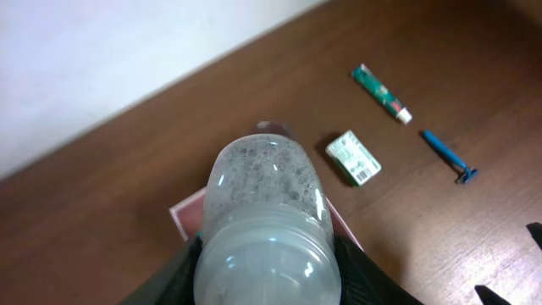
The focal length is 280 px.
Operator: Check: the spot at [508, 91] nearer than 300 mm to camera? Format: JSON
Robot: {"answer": false}
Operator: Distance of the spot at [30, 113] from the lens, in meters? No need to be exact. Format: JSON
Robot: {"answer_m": 0.43}
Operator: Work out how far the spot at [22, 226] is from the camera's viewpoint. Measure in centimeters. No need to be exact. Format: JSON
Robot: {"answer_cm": 46}
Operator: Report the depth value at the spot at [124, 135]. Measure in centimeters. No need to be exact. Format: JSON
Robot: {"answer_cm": 52}
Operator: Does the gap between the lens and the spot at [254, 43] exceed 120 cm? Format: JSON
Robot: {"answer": false}
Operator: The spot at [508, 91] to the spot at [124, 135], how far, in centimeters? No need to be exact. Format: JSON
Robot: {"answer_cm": 77}
